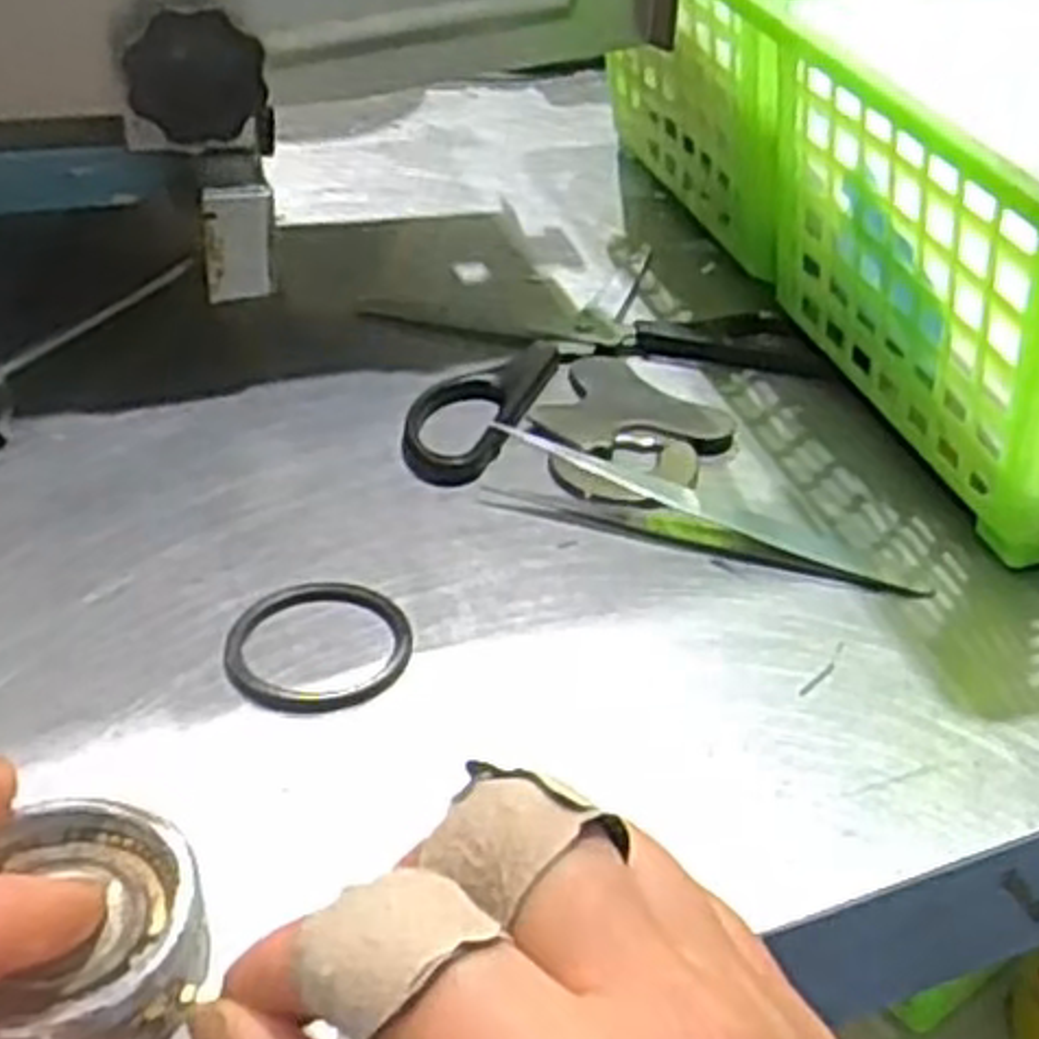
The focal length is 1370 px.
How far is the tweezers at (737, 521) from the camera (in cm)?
36.7
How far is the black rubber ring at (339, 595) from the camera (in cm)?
31.7
